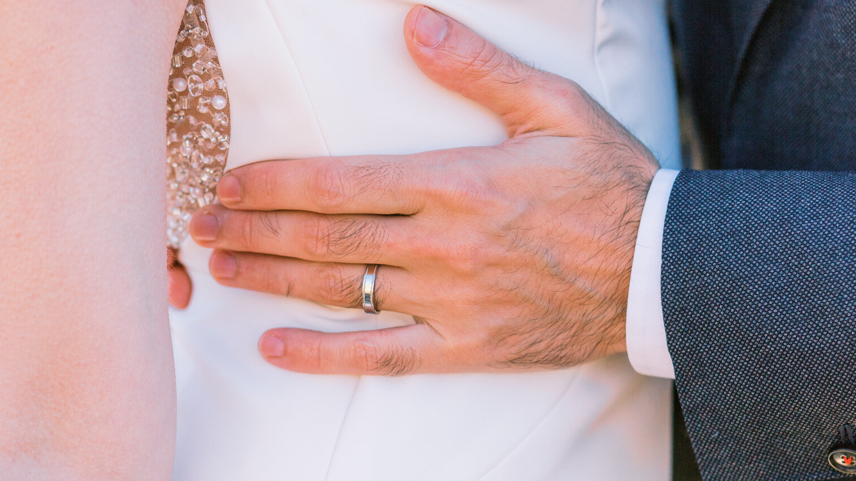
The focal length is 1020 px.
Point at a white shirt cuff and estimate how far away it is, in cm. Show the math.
Location: (648, 286)
Endpoints: (643, 374), (657, 172)
Size in pixels = √((657 − 643)² + (374 − 172)²) = 202 px
True size ≈ 8.0 cm
Depth = focal length × true size ÷ size in pixels = 1020 × 8.0 ÷ 202 = 40.4 cm
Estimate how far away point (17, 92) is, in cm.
28.5
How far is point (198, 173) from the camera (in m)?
0.403
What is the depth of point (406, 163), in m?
0.376
